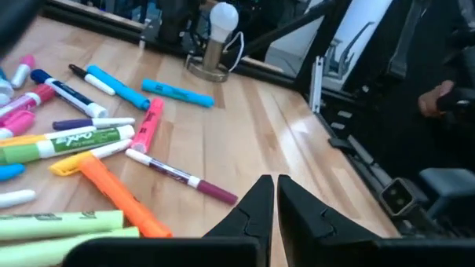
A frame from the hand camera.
camera to the pink marker at (27, 65) distance pls
Tell me briefly.
Answer: Around 13.4 inches.
camera to the pale green marker at (23, 226) distance pls
Tell me briefly.
Answer: Around 7.0 inches.
Relative to the claw's center line in the wrist camera, how far up or down is the pale green marker at (23, 226)? Answer in a sentence.
Answer: It's 2.4 inches down.
